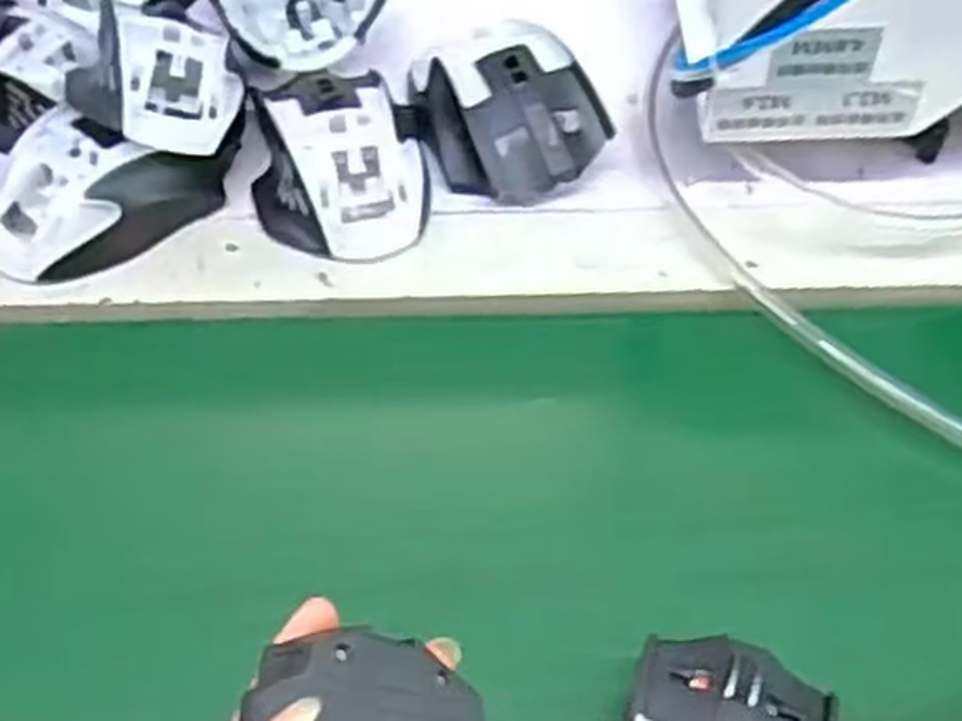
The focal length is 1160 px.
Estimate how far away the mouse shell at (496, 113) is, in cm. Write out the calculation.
Opposite edges: (463, 38), (547, 195)
Actual size ≈ 7.8 cm
Apparent size = √((547 − 463)² + (195 − 38)²) = 178 px
Depth = focal length × actual size / apparent size = 1160 × 7.8 / 178 = 50.8 cm
